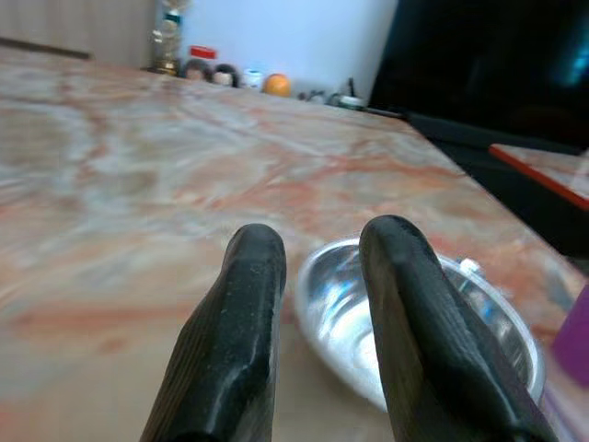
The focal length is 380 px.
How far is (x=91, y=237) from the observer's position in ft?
0.98

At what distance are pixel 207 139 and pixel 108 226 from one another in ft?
0.85

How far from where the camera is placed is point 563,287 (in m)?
0.38

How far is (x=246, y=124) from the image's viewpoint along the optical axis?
643mm

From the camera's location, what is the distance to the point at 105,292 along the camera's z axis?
0.25 meters

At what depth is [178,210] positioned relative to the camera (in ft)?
1.18

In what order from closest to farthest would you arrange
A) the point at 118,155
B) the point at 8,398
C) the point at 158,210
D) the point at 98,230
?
1. the point at 8,398
2. the point at 98,230
3. the point at 158,210
4. the point at 118,155

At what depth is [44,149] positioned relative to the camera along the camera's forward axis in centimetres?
41.9

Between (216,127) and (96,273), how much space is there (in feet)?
1.26

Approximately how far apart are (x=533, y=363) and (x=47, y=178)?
42.9 cm

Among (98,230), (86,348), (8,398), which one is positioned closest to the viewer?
(8,398)

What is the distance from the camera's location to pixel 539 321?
32.3 centimetres

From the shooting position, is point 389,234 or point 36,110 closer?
point 389,234

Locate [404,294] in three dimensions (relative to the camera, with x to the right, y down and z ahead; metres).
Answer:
(0.020, 0.013, 0.070)

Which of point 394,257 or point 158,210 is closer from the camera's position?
point 394,257

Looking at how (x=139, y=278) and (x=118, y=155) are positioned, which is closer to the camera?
(x=139, y=278)

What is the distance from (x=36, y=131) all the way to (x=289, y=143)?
34.4 centimetres

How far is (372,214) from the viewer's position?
0.44m

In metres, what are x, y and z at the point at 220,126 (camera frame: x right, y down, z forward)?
(-0.128, -0.157, 0.611)

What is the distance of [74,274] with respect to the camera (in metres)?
0.26

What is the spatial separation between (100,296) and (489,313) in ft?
0.86

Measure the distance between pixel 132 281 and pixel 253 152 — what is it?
309 millimetres

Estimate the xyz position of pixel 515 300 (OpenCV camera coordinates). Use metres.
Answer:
(0.201, 0.072, 0.343)
